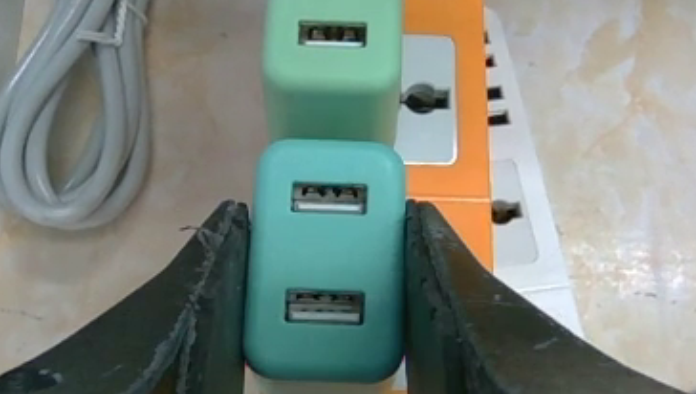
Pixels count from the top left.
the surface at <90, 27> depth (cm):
28.1
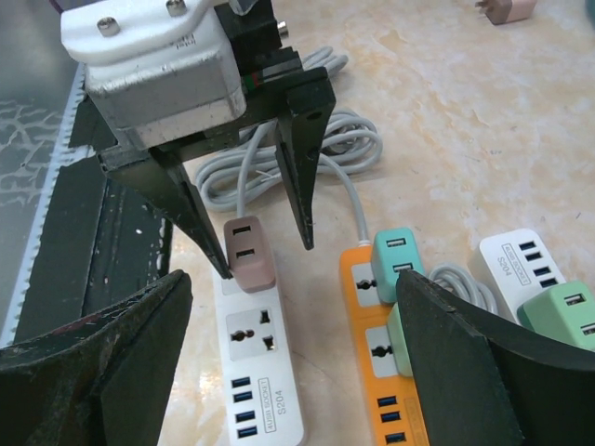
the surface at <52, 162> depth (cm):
41.7
